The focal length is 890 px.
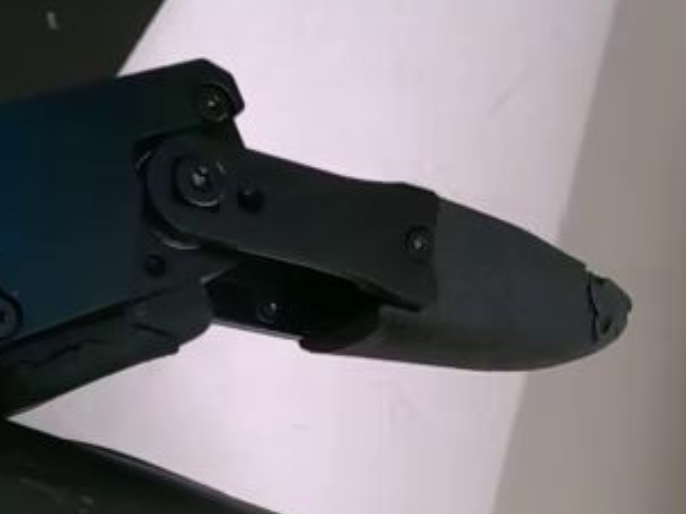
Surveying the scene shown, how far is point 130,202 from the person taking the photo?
0.277 ft

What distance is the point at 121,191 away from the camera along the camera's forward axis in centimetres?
8.4

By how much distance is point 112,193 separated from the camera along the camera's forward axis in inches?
3.28

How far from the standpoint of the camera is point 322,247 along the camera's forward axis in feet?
0.31

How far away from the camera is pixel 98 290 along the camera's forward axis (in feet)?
0.26

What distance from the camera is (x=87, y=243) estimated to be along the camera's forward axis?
0.08 meters

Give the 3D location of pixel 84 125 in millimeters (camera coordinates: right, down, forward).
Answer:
(-25, -12, 84)

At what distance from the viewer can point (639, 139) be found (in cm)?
71.1

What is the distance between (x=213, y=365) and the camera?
12.95 inches

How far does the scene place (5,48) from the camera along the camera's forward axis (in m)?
0.19
